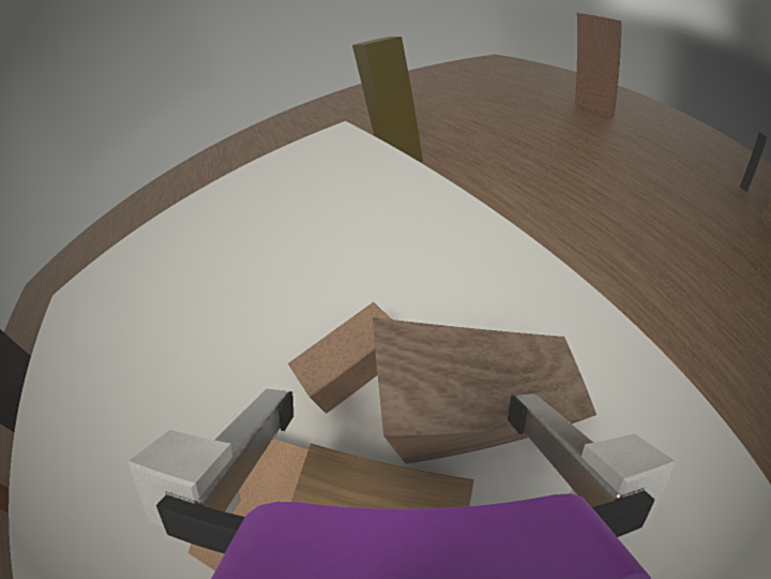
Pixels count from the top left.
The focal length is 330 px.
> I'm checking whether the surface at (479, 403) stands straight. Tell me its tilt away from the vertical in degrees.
61
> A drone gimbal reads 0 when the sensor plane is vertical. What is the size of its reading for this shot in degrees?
48
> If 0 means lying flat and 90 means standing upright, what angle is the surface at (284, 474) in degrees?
0
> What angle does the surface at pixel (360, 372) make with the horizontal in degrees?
90
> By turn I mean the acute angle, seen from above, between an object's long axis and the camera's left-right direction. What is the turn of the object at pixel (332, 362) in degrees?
38
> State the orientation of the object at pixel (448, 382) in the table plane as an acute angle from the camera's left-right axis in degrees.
6
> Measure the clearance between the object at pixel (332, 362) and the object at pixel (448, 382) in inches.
0.3
